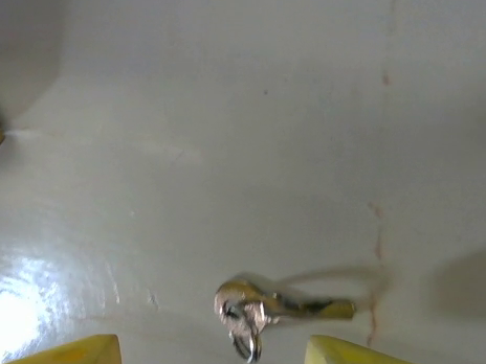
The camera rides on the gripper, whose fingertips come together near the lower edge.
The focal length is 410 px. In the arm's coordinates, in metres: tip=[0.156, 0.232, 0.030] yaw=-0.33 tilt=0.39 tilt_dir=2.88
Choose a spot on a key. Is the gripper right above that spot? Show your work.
Key: at (277, 308)
Spot straight below the gripper: (237, 309)
Offset right in the image ≈ 0.010 m
Offset up in the image ≈ 0.004 m
Image right, in the arm's axes = (cos(yaw), sin(yaw)) = (cos(-0.33), sin(-0.33)) = (0.946, -0.324)
Image up, in the arm's axes = (-sin(yaw), cos(yaw)) = (0.324, 0.946)
Move = offset right × image right + offset up × image up = 0.010 × (0.946, -0.324) + 0.004 × (0.324, 0.946) = (0.011, 0.001) m
New position = tip + move = (0.156, 0.232) + (0.011, 0.001) = (0.167, 0.233) m
Length of the move = √(0.011² + 0.001²) = 0.011 m
Lined up (within 0.02 m)? 0.011 < 0.02, so yes
